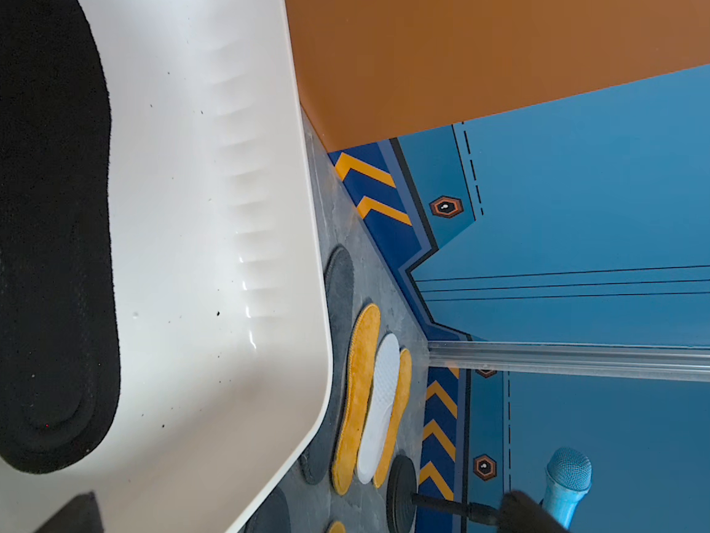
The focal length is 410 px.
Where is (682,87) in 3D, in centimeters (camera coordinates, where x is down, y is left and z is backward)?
(-15.3, -29.6, -42.9)

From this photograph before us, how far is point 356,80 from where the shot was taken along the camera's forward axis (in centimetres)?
46.0

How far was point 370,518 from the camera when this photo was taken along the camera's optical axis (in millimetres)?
565

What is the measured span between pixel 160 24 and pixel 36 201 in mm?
157

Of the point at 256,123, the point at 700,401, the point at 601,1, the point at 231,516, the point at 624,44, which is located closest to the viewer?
the point at 231,516

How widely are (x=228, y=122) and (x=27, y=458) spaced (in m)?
0.244

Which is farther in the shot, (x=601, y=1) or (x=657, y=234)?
(x=657, y=234)

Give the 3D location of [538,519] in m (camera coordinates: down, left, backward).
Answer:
(0.051, -0.038, -0.092)

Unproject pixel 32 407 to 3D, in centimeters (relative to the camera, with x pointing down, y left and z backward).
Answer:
(6.2, 15.2, -17.5)

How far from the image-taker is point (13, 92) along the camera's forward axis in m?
0.177

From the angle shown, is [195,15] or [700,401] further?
[700,401]

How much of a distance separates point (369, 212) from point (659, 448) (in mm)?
640

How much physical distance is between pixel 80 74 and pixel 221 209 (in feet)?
0.422

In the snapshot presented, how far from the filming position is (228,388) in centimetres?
31.2

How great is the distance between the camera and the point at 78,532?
0.075m

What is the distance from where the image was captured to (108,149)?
8.66 inches

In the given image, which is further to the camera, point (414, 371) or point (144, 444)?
point (414, 371)

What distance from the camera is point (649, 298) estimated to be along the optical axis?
71.1cm

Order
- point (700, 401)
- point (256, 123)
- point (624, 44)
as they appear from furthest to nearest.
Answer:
point (700, 401)
point (624, 44)
point (256, 123)

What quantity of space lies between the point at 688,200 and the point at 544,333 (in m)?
0.376

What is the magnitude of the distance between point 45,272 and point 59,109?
0.258 feet

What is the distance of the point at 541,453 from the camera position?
0.828 metres

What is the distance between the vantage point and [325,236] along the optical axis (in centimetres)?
49.5
